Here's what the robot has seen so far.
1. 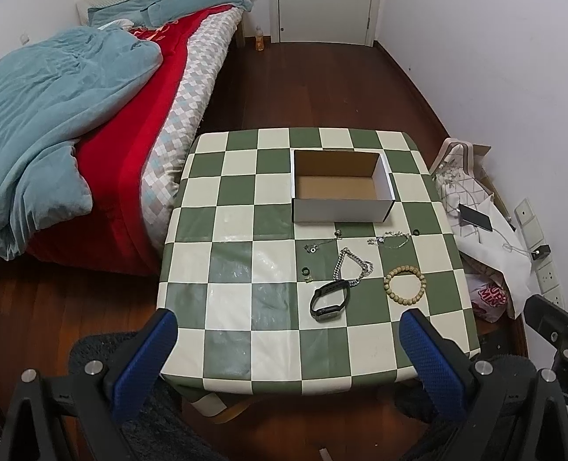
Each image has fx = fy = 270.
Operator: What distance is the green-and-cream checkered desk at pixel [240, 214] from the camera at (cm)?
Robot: 51.6 cm.
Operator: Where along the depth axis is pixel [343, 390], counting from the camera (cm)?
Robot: 36.0 cm.
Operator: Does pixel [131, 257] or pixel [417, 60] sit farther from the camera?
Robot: Pixel [417, 60].
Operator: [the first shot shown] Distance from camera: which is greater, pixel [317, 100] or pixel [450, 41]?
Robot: Pixel [317, 100].
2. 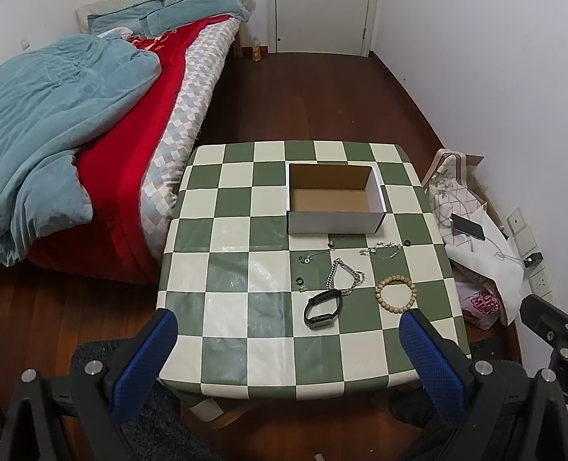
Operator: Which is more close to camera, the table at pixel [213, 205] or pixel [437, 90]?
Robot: The table at pixel [213, 205].
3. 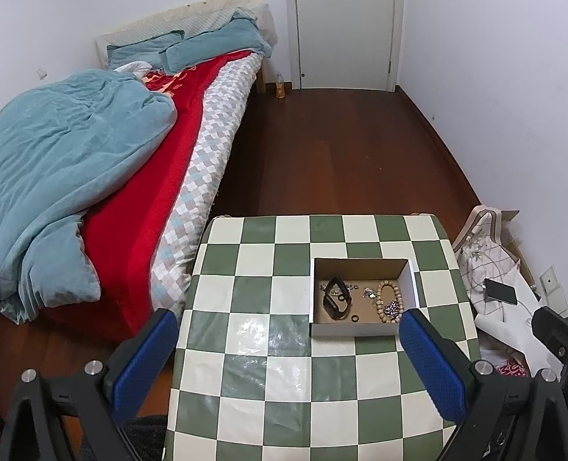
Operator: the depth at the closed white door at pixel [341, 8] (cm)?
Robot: 154.8 cm.
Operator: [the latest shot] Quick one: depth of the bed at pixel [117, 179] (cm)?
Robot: 63.6 cm.
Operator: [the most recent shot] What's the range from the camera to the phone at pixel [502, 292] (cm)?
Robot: 67.4 cm.
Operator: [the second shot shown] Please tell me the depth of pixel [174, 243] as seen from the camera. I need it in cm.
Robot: 51.0 cm.
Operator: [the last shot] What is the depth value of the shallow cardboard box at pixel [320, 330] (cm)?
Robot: 41.9 cm.
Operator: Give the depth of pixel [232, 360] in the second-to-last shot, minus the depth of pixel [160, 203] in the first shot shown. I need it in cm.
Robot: -15.8 cm.
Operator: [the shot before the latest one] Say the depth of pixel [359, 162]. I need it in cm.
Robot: 63.4 cm.
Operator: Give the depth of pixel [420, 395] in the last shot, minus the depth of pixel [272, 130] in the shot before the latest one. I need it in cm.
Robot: -105.6 cm.
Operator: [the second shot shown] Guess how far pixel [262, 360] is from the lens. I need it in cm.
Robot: 39.6 cm.
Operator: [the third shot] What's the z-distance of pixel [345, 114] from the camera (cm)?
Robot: 183.6 cm.
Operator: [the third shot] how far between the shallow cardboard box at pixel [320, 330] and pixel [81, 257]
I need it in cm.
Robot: 51.4 cm.
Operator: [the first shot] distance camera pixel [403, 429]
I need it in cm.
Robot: 63.2 cm.
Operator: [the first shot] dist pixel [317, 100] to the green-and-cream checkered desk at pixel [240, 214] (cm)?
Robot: 124.5 cm.
